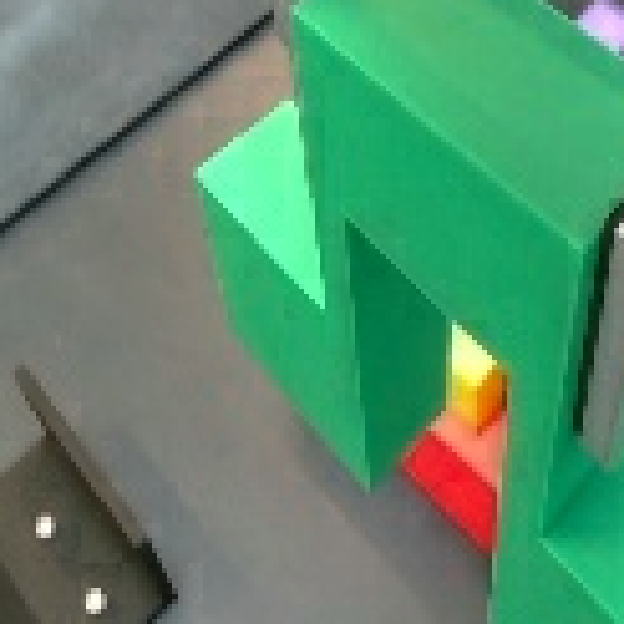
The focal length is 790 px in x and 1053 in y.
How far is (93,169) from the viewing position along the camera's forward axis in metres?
0.611

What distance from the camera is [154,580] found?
0.406 m

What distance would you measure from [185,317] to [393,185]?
0.396 metres

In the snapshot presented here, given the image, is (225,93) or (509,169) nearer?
(509,169)

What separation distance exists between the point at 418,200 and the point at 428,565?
0.295 meters

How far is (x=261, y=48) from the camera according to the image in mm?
658

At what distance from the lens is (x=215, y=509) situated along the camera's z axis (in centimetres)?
44.2

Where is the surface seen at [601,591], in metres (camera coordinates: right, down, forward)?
(0.053, 0.038, 0.136)

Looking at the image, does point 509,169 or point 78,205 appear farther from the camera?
point 78,205

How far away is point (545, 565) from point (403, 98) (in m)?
0.071

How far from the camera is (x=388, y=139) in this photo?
0.131 meters

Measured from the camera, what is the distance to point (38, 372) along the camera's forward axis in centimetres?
51.8

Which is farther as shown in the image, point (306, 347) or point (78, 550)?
point (78, 550)

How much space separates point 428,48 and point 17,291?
478mm

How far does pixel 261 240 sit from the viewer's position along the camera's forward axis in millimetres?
193

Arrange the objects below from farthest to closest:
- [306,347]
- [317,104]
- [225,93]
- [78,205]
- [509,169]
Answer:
1. [225,93]
2. [78,205]
3. [306,347]
4. [317,104]
5. [509,169]

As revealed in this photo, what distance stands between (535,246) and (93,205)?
516mm

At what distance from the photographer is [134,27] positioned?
634mm

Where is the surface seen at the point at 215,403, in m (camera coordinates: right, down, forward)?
(-0.055, 0.041, 0.480)

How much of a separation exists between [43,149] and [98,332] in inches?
5.21

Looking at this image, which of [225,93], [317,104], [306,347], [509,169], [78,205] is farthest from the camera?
[225,93]

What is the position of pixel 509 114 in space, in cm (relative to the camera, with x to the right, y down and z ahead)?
(3.0, -2.2, 11.9)

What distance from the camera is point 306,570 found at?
412mm
